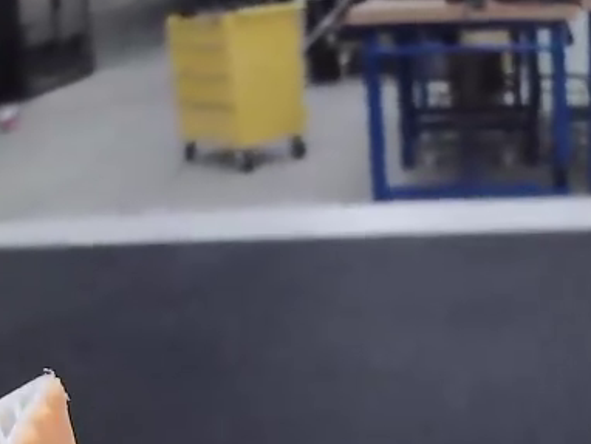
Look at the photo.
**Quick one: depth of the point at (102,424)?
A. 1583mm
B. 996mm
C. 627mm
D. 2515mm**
C

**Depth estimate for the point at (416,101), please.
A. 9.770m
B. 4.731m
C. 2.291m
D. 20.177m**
B

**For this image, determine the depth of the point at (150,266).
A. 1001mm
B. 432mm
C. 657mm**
A

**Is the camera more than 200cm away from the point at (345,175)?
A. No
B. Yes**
B

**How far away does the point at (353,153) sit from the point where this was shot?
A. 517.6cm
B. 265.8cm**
A

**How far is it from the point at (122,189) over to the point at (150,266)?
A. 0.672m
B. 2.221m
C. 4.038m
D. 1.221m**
C

